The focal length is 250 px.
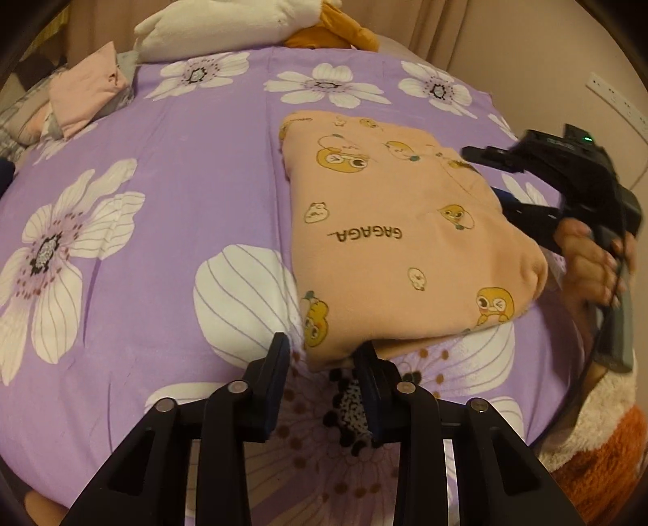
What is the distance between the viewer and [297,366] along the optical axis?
10.6 cm

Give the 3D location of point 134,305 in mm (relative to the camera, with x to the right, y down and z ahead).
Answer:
(-105, 16, 111)

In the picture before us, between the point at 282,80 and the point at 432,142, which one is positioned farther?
the point at 282,80

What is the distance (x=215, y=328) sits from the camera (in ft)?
0.366

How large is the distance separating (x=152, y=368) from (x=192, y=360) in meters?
0.024

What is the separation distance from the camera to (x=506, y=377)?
0.375 feet

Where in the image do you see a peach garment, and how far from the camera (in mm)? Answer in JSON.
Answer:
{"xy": [397, 226], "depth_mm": 122}

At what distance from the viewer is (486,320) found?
4.48 inches

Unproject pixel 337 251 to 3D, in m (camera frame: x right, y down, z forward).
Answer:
(0.007, -0.011, 0.112)

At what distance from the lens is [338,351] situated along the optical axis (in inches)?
3.95

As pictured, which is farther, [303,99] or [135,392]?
[303,99]

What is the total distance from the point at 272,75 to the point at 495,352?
0.518 metres

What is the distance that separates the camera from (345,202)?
0.421ft

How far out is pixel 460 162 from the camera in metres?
0.178

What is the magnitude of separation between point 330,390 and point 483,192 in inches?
7.03

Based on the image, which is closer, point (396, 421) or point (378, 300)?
point (396, 421)

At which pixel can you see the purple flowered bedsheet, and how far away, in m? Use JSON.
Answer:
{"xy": [162, 182], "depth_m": 0.167}

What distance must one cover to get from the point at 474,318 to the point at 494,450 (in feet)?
0.252

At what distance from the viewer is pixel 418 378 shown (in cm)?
10.9
